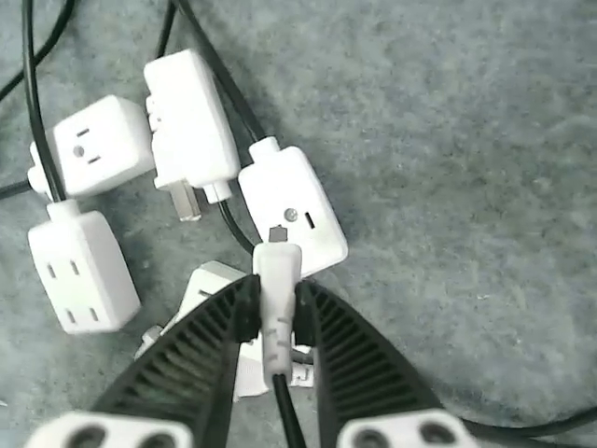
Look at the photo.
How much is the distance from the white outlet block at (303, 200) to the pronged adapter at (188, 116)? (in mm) 57 millimeters
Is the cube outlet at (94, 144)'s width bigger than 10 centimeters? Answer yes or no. no
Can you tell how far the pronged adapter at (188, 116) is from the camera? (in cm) 16.9 centimeters
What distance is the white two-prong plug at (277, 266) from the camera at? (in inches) 5.3 inches
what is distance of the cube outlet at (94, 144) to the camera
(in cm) 18.3 centimeters
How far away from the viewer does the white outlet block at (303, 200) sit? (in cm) 17.1 centimeters
